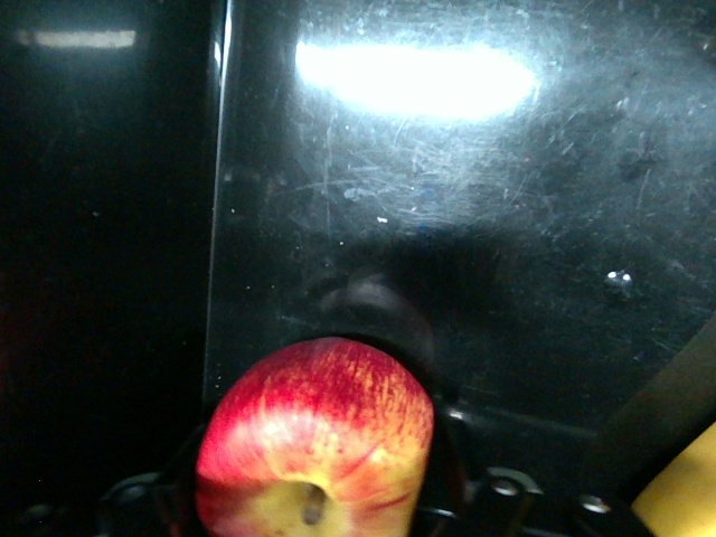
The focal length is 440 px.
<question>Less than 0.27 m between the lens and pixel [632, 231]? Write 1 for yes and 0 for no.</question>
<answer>1</answer>
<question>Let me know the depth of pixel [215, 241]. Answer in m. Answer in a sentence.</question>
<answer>Pixel [215, 241] is at a depth of 0.167 m.</answer>
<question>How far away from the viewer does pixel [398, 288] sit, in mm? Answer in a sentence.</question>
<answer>The z-distance from the camera to pixel [398, 288] is 159 mm.</answer>
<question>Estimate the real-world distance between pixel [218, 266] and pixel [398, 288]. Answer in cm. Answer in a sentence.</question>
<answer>Measured in 3D, the distance from pixel [218, 266] to pixel [398, 288] is 7.1 cm.</answer>
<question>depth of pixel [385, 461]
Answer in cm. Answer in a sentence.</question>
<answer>Pixel [385, 461] lies at roughly 11.1 cm from the camera.</answer>
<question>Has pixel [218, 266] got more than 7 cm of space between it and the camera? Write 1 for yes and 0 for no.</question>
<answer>1</answer>
